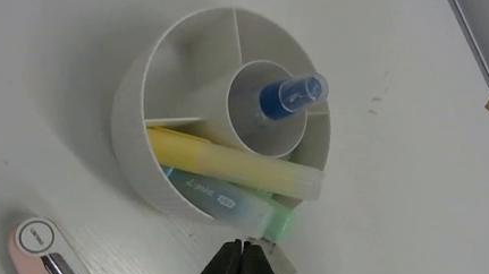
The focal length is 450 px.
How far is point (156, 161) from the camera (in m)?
0.254
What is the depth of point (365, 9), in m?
0.494
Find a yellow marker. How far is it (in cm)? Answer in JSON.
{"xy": [183, 152], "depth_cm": 26.6}
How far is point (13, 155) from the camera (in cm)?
30.0
